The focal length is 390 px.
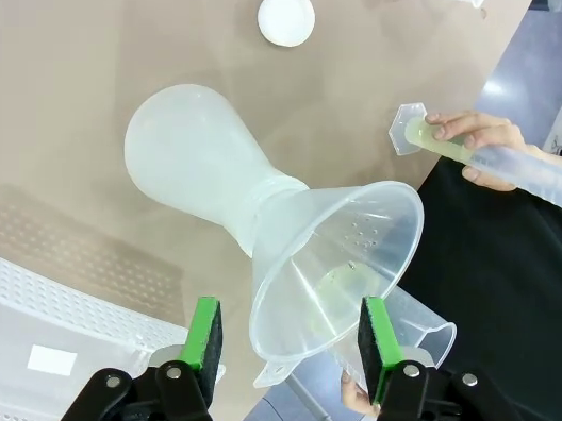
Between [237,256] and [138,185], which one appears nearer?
[138,185]

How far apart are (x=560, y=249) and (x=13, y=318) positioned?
611 millimetres

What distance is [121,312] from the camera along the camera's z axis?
0.345 meters

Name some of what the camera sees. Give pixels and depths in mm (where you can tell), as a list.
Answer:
- flask [191, 161]: 241 mm
- funnel [345, 266]

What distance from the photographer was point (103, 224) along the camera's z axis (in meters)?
0.316

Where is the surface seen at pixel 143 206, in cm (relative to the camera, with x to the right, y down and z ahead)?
(-12.3, -0.4, 33.1)

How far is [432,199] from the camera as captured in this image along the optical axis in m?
0.541

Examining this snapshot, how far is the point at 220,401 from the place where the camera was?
50.5cm

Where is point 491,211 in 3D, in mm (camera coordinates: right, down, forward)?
(287, 0, 474)

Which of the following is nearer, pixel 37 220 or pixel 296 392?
pixel 37 220

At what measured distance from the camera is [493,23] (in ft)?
1.633

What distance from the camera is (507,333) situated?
1.309 feet

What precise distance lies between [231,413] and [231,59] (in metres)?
0.490

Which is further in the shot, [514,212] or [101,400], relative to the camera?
[514,212]

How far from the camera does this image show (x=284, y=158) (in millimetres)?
395

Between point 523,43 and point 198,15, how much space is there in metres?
2.894

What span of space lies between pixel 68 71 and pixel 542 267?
538mm

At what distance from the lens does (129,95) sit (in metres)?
0.285
